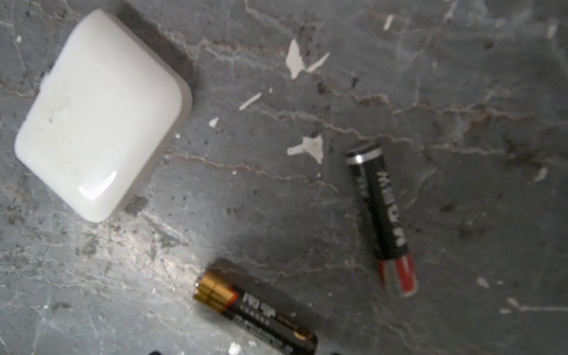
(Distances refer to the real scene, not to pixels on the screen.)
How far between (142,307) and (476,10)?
0.136 meters

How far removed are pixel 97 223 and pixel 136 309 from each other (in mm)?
34

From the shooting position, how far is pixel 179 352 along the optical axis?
11.1 centimetres

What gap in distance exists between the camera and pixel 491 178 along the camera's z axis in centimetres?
9.7

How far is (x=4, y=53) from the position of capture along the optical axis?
9.7 cm

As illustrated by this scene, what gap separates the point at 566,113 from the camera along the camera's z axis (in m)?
0.094

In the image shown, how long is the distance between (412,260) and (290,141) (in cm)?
5.2

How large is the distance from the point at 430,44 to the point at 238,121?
0.189ft

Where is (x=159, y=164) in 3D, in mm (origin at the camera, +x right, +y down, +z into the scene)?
(-43, -4, 101)

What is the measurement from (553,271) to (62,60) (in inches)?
6.11

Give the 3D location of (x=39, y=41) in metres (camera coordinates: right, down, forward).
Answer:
(-0.082, -0.043, 0.096)

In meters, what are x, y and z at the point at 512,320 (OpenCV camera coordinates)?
(0.070, 0.042, 0.103)

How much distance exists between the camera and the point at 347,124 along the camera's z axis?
0.316 feet

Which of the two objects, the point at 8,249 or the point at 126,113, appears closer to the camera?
the point at 126,113

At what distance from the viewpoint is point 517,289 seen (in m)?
0.102

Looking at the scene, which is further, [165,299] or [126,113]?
[165,299]

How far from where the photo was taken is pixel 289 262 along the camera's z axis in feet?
0.340

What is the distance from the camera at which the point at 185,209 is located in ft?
0.336

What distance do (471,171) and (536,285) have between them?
0.126 ft

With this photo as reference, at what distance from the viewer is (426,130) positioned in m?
0.096
